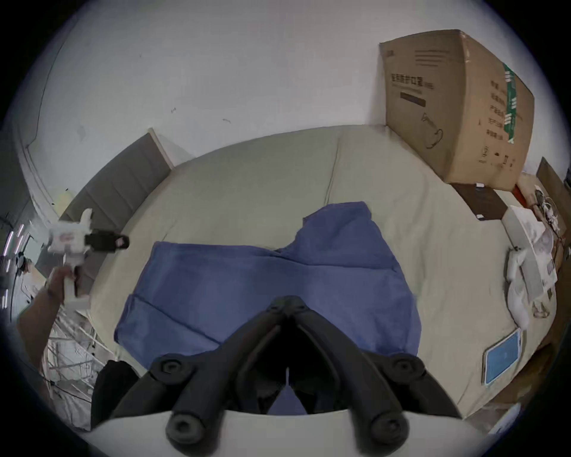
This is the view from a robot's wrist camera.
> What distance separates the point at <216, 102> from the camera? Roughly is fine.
roughly 75 cm
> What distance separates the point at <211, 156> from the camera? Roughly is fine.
roughly 93 cm
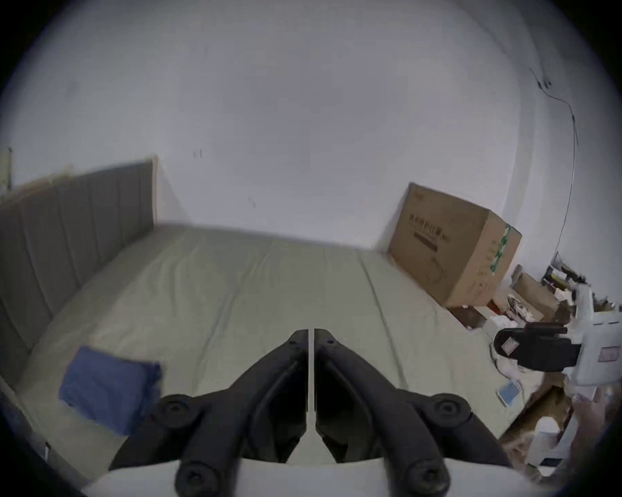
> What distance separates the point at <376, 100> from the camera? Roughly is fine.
roughly 85 cm
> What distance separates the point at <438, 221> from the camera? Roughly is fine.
roughly 87 cm
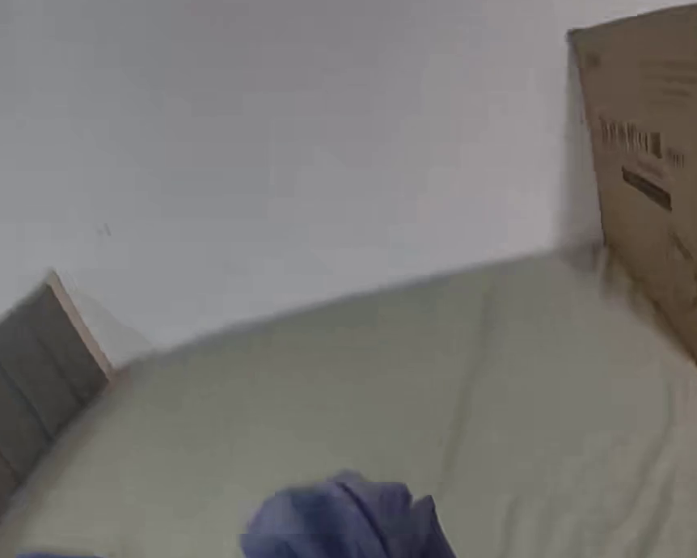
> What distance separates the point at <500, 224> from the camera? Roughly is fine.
roughly 107 cm
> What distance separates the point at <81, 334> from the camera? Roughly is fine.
roughly 131 cm
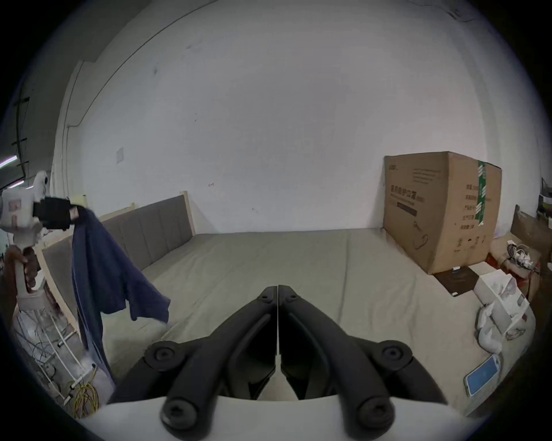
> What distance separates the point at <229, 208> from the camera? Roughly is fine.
roughly 121 cm
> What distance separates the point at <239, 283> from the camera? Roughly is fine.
roughly 63 cm
